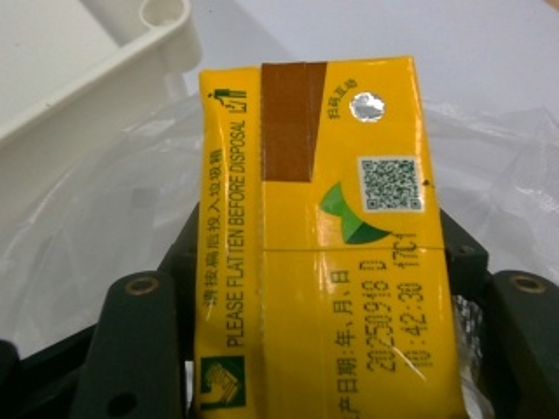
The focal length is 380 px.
the bag near (535,184) ↔ the carton near (324,217) distance (cm) = 11.2
depth reading for the bag near (535,184) (cm) = 14.0
the spot at pixel (552,30) to the spot at pixel (236,308) depth separation (cm) = 15.1
camera range to the carton near (324,217) (cm) = 7.3
the spot at pixel (406,109) to the spot at pixel (528,332) depth separation (cm) = 2.1
farther one between the spot at pixel (320,280) and the spot at pixel (423,49) = spot at pixel (423,49)
distance the spot at pixel (395,224) to the spot at pixel (552,30) (cm) = 23.4
